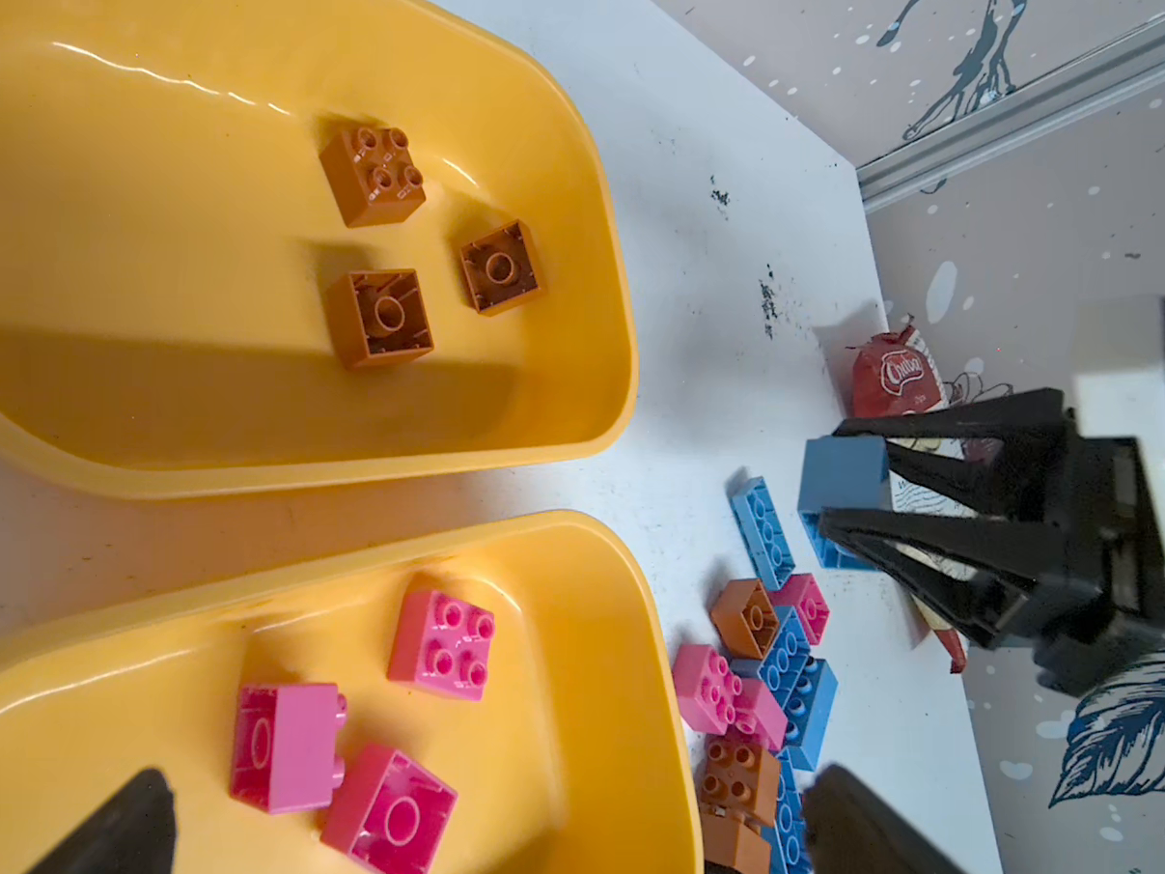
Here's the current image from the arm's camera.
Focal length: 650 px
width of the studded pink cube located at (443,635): 3.6 cm
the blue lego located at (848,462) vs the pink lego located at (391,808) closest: The pink lego
